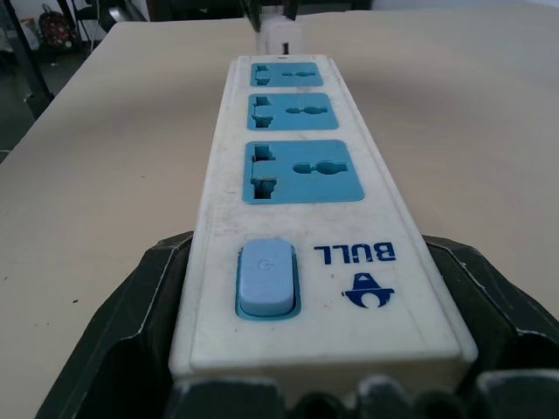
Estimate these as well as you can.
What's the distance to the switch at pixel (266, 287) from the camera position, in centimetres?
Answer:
I'd estimate 6.6cm.
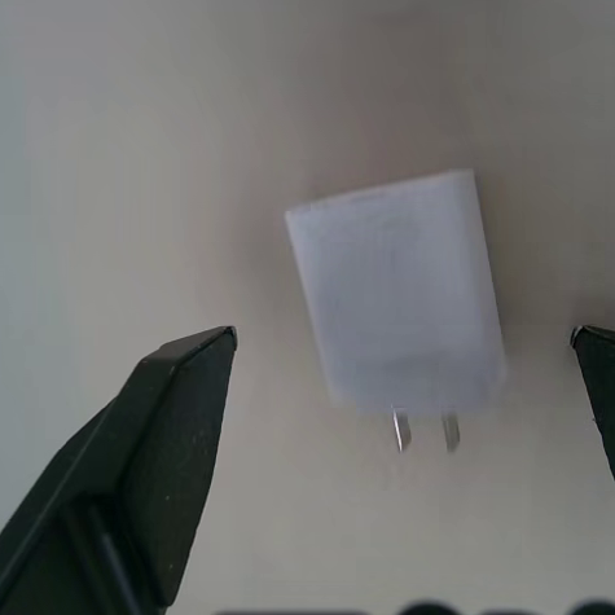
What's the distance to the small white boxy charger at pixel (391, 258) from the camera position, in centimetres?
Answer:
I'd estimate 9.3cm.
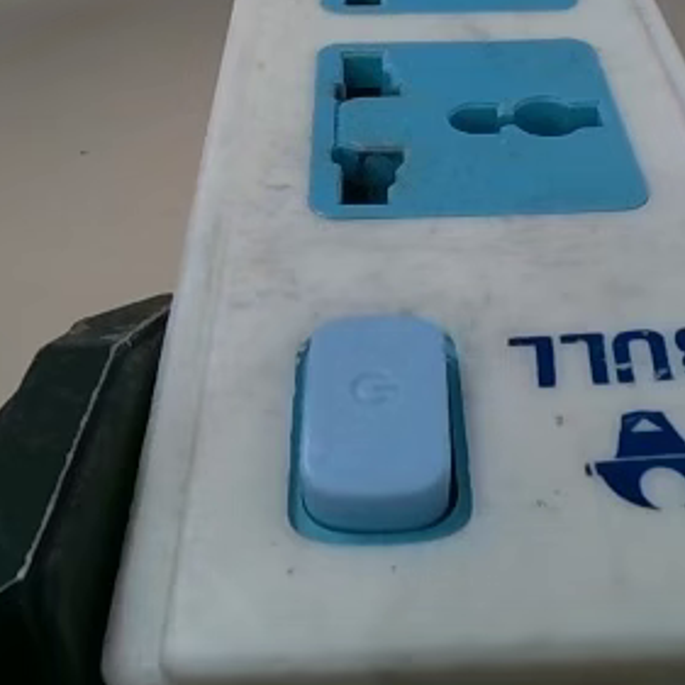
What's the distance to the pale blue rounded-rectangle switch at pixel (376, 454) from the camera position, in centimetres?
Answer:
I'd estimate 6.5cm.
